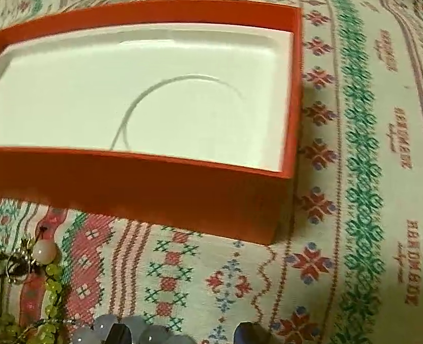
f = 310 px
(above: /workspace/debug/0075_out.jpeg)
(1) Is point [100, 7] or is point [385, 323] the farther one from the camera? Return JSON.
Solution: {"result": "point [100, 7]"}
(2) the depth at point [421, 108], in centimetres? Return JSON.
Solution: {"result_cm": 15.6}
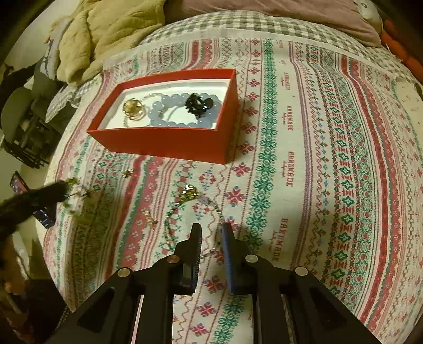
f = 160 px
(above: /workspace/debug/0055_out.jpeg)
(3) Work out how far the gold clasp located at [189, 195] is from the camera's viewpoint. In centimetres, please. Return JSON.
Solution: {"result_cm": 16.3}
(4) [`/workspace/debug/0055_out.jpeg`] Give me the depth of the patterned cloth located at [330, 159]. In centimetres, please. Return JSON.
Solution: {"result_cm": 13.9}
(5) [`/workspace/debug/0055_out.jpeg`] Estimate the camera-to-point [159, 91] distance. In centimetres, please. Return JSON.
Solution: {"result_cm": 17.8}
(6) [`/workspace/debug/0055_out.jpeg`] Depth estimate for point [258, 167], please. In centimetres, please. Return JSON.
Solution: {"result_cm": 15.5}
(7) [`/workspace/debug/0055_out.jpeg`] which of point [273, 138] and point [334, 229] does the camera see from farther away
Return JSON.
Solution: {"result": "point [273, 138]"}
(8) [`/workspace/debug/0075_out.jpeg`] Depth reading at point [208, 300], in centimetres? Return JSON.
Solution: {"result_cm": 11.8}
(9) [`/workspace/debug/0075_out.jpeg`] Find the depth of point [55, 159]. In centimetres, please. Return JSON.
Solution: {"result_cm": 9.7}
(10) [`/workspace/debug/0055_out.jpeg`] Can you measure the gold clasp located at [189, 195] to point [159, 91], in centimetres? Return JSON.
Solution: {"result_cm": 14.0}
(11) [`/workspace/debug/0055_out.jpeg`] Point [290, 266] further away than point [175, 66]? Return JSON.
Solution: {"result": false}
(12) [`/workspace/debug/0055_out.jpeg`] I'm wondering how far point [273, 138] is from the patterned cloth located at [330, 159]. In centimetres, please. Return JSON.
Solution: {"result_cm": 6.9}
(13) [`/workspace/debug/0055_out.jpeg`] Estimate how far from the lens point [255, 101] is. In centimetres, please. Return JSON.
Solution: {"result_cm": 18.6}
